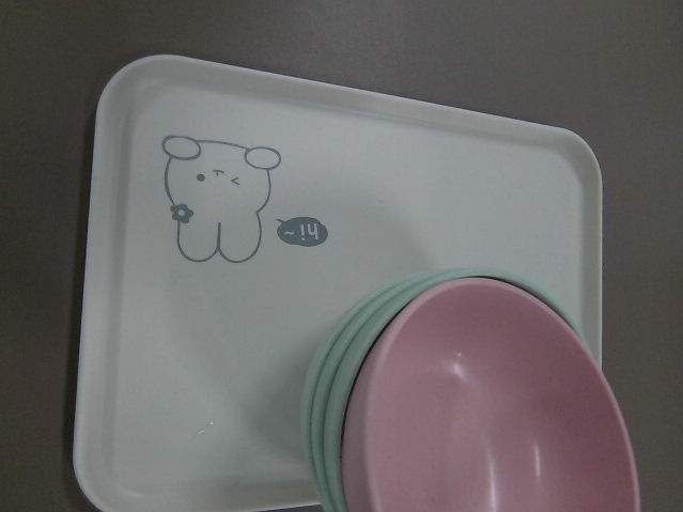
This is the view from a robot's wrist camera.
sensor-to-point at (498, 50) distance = 32 cm
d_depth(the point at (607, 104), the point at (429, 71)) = 5 cm
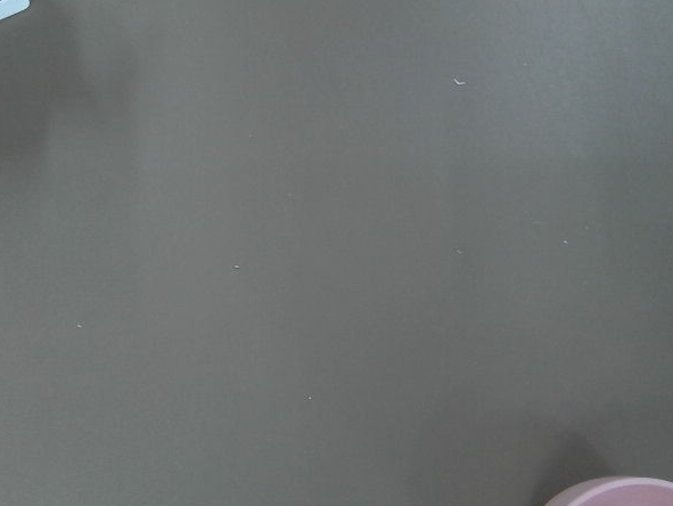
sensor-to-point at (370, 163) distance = 36 cm
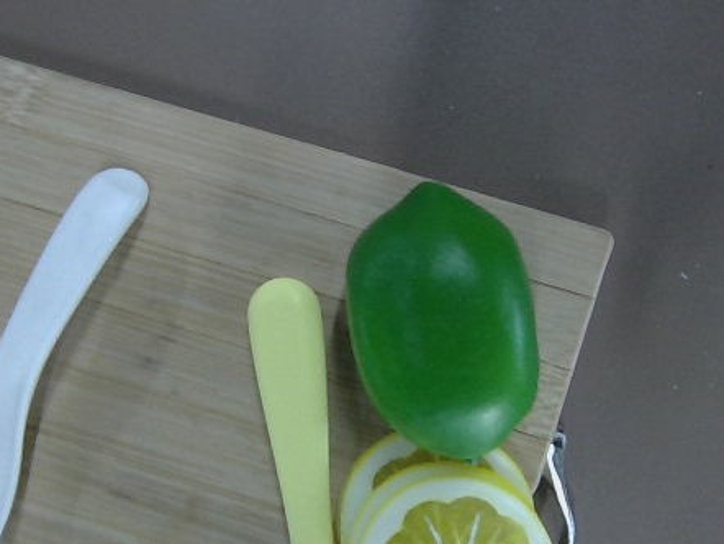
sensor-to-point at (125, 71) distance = 24 cm
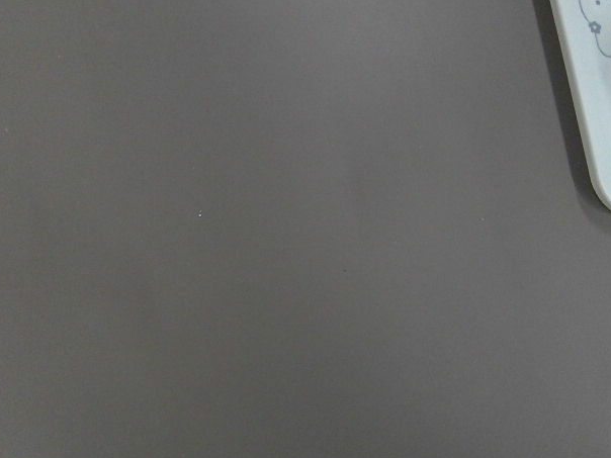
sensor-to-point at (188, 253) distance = 28 cm
